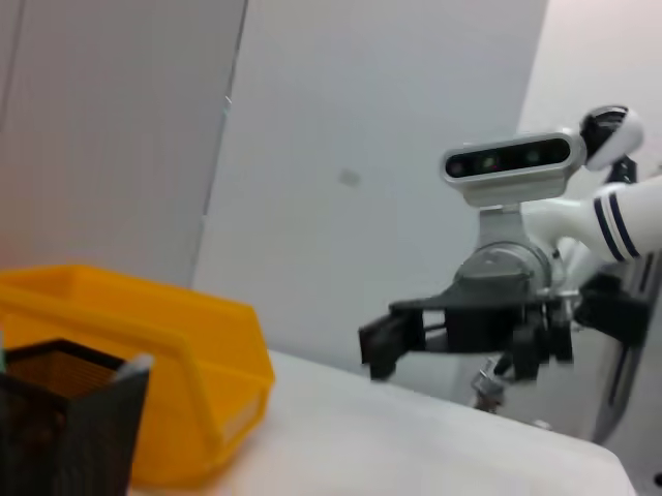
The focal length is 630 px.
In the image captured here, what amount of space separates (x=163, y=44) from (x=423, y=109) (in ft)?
1.131

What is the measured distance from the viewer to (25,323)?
468mm

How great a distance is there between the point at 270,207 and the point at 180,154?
0.502 ft

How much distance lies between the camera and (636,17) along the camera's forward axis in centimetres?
230.3

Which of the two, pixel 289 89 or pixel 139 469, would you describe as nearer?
pixel 139 469

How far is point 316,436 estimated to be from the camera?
619 millimetres

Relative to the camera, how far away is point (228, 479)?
19.62 inches

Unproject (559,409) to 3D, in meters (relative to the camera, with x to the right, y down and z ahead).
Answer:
(0.912, 0.620, 2.469)

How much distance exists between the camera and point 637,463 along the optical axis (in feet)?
6.905

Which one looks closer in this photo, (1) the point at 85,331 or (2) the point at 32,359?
(2) the point at 32,359

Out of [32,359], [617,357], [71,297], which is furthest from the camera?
[617,357]

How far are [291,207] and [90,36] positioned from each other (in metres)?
0.370

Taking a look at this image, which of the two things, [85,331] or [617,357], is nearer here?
[85,331]

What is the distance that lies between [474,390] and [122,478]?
5.916ft

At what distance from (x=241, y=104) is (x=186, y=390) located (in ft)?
1.791

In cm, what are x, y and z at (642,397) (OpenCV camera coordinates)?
(104.4, 48.2, 208.5)

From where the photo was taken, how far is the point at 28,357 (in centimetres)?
38.7

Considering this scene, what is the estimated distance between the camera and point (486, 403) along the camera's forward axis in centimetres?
203.2

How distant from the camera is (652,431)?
81.99 inches

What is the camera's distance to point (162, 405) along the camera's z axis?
450 mm

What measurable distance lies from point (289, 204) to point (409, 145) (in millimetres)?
186

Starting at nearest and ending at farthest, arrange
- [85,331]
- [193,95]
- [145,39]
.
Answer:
[85,331]
[145,39]
[193,95]

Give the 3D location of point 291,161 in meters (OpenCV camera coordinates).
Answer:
(-0.047, -0.126, 0.889)
